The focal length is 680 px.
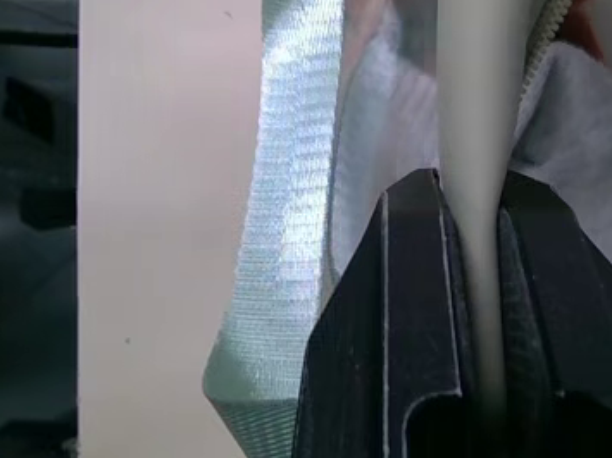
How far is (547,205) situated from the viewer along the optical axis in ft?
0.233

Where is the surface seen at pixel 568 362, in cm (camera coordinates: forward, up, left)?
(5.8, -1.2, -2.3)

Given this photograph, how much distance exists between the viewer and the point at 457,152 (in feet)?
0.238

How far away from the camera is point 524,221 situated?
0.227ft

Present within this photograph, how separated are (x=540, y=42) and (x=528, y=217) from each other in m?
0.023

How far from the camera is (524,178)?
0.247 ft

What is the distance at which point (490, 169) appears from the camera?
71mm

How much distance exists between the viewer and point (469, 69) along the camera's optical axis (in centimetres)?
7.2

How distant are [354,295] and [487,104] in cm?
2.5

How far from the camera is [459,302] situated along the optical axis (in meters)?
0.063

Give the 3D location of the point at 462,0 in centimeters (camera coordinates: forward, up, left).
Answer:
(7.3, 2.6, -1.8)

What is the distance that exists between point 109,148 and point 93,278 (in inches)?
1.74

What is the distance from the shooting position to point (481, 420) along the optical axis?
0.066 metres

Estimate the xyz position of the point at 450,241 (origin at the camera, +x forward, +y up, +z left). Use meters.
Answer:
(0.068, -0.001, -0.015)

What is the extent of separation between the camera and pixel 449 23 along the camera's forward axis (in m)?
0.074
